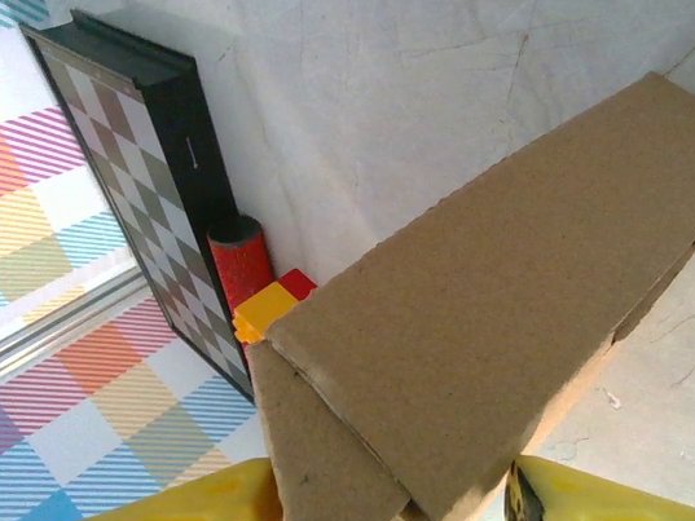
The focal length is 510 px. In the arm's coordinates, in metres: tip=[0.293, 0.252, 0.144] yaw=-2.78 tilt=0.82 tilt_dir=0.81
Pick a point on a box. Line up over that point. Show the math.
Box: pixel (495, 317)
Going straight down, the gripper lands at: (680, 187)
Offset right in the picture ≈ -0.001 m
Offset up in the picture ≈ 0.024 m (measured in the arm's xy plane; from this camera angle, the point appears below the landing spot)
Picture right, in the arm's axes = (cos(yaw), sin(yaw)) = (cos(-2.78), sin(-2.78)) = (-0.935, -0.354)
Picture up, in the arm's axes = (-sin(yaw), cos(yaw)) = (0.354, -0.935)
Move = offset right * picture right + offset up * picture up = -0.001 * (-0.935, -0.354) + 0.024 * (0.354, -0.935) = (0.009, -0.022) m
Goal = tip + move = (0.293, 0.252) + (0.009, -0.022) = (0.302, 0.230) m
Distance to move = sqrt(0.009^2 + (-0.022)^2) = 0.024 m
Lined up to begin with (within 0.02 m)? 0.024 >= 0.02, so no
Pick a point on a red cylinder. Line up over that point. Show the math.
Red cylinder: pixel (240, 257)
Going straight down, the gripper lands at: (680, 187)
Offset right in the picture ≈ -0.250 m
Offset up in the picture ≈ -0.155 m
Picture right, in the arm's axes = (cos(yaw), sin(yaw)) = (cos(-2.78), sin(-2.78)) = (-0.935, -0.354)
Picture up, in the arm's axes = (-sin(yaw), cos(yaw)) = (0.354, -0.935)
Move = offset right * picture right + offset up * picture up = -0.250 * (-0.935, -0.354) + (-0.155) * (0.354, -0.935) = (0.179, 0.233) m
Goal = tip + move = (0.293, 0.252) + (0.179, 0.233) = (0.472, 0.485) m
Distance to move = sqrt(0.179^2 + 0.233^2) = 0.294 m
Lined up to begin with (within 0.02 m)? 0.294 >= 0.02, so no
